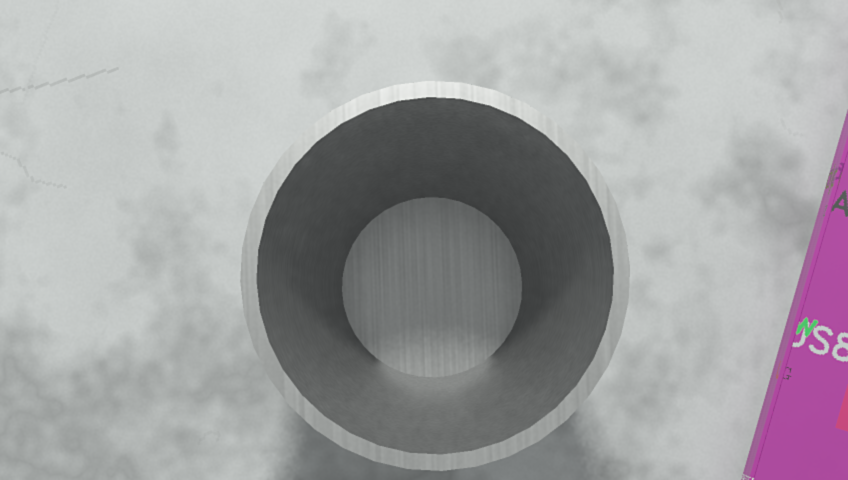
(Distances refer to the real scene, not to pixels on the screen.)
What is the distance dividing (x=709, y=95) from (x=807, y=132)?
26 mm

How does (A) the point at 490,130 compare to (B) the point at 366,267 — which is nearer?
(A) the point at 490,130

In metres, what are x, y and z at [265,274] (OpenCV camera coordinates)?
(-0.030, 0.007, 0.307)

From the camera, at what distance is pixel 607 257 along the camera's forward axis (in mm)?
303

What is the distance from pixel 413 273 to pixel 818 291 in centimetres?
9.9

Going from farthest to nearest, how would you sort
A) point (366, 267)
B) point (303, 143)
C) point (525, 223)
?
point (366, 267), point (525, 223), point (303, 143)

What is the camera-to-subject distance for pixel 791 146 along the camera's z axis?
40.6 cm

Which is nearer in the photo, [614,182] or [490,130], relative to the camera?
[490,130]

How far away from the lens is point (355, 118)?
0.992ft

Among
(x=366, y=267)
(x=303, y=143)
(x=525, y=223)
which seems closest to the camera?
(x=303, y=143)

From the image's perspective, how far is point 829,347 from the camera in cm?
39.1

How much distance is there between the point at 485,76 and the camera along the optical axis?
40.7 cm

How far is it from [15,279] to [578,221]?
157 mm

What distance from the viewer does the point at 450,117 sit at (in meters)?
0.316

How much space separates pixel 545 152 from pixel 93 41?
14.8 cm

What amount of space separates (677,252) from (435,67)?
0.077 meters

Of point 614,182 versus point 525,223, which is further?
point 614,182

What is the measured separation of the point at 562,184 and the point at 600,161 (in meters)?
0.090

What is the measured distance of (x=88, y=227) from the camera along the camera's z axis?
40.5cm

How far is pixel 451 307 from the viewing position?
15.73 inches

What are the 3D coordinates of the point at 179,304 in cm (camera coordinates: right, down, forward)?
(-6.1, 1.6, 40.4)

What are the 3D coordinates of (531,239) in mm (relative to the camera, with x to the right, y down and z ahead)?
(25, 0, 374)

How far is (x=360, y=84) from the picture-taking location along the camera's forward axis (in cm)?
40.6
